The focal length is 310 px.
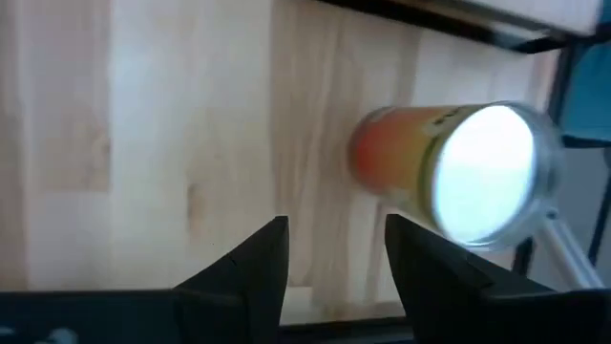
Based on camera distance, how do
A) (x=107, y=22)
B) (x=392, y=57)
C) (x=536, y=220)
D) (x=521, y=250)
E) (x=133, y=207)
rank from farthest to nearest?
(x=521, y=250) → (x=392, y=57) → (x=133, y=207) → (x=107, y=22) → (x=536, y=220)

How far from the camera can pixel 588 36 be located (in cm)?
20.8

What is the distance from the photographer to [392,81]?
22.0 centimetres

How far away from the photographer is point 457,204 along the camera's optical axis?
141 millimetres

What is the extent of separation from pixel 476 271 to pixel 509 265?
9.83 inches

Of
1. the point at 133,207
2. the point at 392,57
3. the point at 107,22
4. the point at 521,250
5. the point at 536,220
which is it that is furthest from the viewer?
the point at 521,250

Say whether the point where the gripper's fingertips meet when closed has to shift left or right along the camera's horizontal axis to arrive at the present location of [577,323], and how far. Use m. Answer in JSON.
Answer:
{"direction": "right", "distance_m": 0.024}

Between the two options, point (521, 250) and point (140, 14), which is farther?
point (521, 250)

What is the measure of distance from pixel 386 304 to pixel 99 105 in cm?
25.0

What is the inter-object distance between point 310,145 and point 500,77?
163mm

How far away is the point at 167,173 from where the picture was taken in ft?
0.638

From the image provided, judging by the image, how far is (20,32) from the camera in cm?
16.3

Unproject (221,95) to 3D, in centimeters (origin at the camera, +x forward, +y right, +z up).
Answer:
(19.4, -5.4, 5.1)

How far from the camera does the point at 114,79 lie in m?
0.178

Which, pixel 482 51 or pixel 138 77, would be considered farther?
pixel 482 51

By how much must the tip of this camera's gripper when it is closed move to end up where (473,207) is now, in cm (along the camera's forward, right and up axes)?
(3.4, 6.7, 0.4)

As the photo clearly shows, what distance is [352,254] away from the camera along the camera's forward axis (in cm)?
23.9

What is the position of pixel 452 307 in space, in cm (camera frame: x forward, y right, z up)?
(6.6, 3.1, -2.8)

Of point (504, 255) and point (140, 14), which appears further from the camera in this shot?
point (504, 255)

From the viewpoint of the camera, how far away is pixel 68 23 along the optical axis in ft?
0.549

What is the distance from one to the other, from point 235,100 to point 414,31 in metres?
0.135

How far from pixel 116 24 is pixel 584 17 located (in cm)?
29.4

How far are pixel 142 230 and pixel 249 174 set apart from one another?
77 millimetres

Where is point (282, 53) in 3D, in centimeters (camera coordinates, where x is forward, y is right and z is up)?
(19.9, -1.7, 7.8)

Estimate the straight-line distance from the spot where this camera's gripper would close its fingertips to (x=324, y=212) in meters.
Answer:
0.117

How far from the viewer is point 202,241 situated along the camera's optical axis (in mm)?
208

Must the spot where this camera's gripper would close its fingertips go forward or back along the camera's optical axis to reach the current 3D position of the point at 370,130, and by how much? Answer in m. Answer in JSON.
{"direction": "forward", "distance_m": 0.091}
